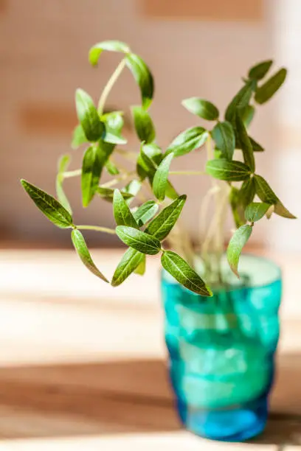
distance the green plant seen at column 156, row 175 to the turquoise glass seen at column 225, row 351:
129 millimeters
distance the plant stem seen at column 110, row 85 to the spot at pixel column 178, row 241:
101 millimeters
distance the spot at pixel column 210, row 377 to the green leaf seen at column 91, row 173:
141 millimeters
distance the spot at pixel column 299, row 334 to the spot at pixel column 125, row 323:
141 millimeters
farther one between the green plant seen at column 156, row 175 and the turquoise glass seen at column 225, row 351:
The turquoise glass
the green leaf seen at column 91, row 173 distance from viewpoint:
454 millimeters
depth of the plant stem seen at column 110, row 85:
479 millimeters
